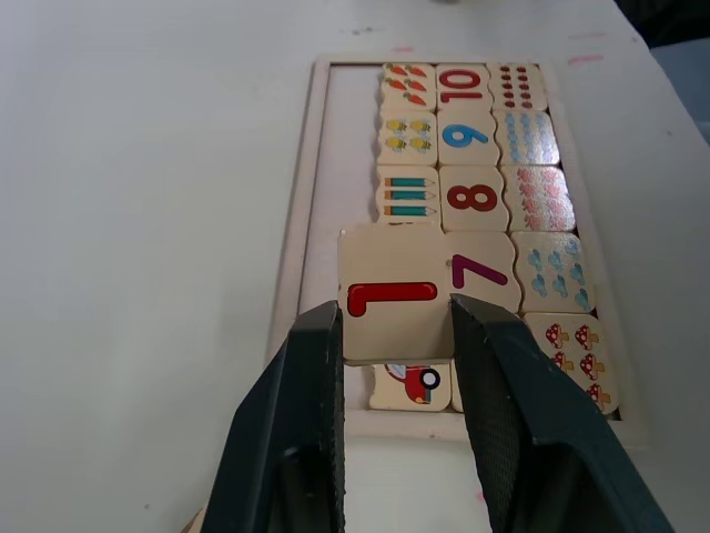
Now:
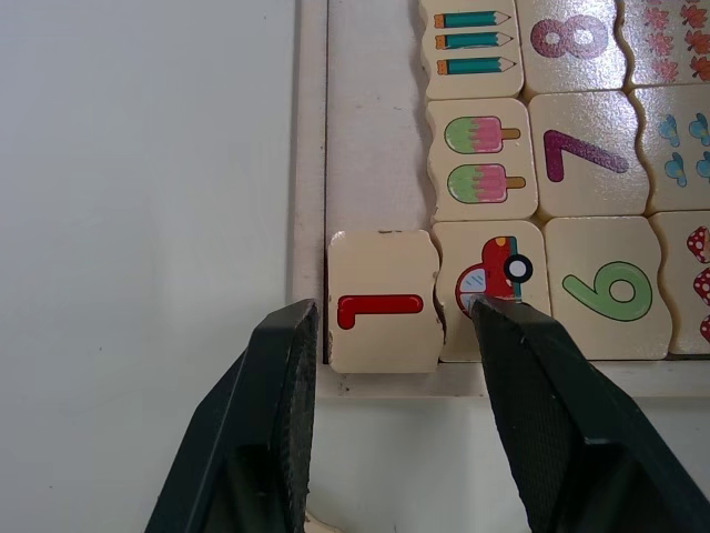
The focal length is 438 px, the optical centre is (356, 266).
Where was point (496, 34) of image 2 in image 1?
[424, 192]
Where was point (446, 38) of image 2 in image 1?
[392, 192]
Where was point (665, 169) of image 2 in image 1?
[532, 284]
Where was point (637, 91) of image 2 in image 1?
[514, 234]
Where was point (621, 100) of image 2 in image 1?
[505, 239]
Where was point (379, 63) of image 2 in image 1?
[347, 205]
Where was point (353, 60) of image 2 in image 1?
[329, 201]
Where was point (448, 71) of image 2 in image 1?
[391, 213]
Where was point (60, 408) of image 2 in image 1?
[85, 426]
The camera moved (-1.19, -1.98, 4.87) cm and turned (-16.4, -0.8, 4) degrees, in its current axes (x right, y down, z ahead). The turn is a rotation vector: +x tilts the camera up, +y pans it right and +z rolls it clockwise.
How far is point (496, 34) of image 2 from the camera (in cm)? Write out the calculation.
Same point in image 1: (424, 192)
Lens distortion: small
Without the rotation = (424, 192) rotated by (16.4, 0.8, -4) degrees = (427, 47)
Disparity in x = 427 − 496 = -69 px
Pixels from centre = 427 − 356 = 71 px
Depth = (focal length × move right − pixels from centre × move ahead) ÷ disparity = (438 × (-1.19) − 71 × 4.87) ÷ (-69) = (-521.22 − 345.77) ÷ (-69) = -866.99 ÷ (-69) = 12.6 cm
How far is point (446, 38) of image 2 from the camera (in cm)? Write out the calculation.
Same point in image 1: (392, 192)
Lens distortion: small
Without the rotation = (392, 192) rotated by (16.4, 0.8, -4) degrees = (392, 49)
Disparity in x = 392 − 446 = -54 px
Pixels from centre = 392 − 356 = 36 px
Depth = (focal length × move right − pixels from centre × move ahead) ÷ disparity = (438 × (-1.19) − 36 × 4.87) ÷ (-54) = (-521.22 − 175.32) ÷ (-54) = -696.54 ÷ (-54) = 12.9 cm
